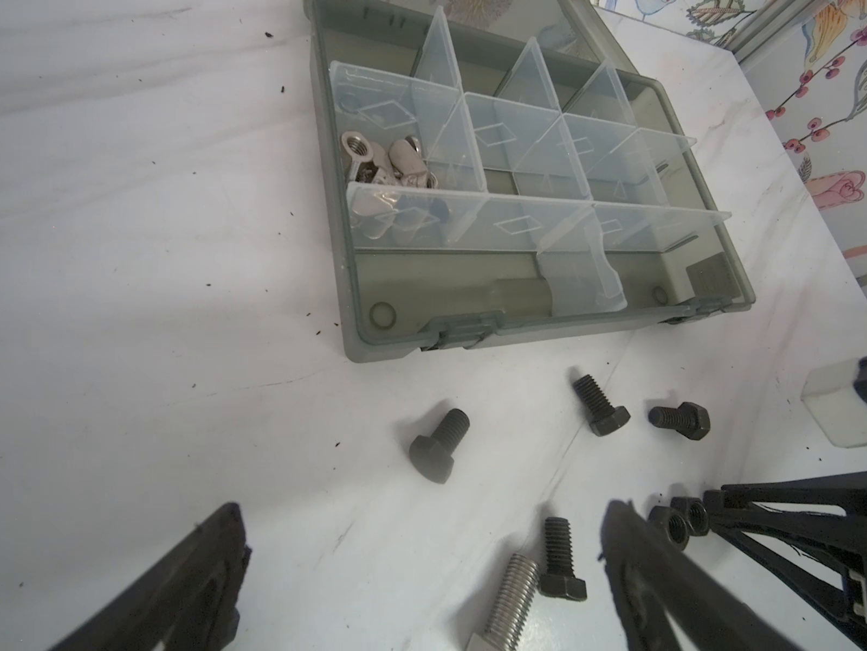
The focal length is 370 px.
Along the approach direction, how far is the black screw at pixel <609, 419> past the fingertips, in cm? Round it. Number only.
11
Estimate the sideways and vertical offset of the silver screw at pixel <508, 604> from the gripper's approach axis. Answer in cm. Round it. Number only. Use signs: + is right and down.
4, 10
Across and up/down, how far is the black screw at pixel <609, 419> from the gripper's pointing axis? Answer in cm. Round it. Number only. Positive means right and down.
12, 7
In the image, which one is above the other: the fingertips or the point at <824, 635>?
The fingertips.
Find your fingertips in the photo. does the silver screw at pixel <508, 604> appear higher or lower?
Lower.
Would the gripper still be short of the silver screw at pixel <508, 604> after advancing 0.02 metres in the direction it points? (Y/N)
Y.
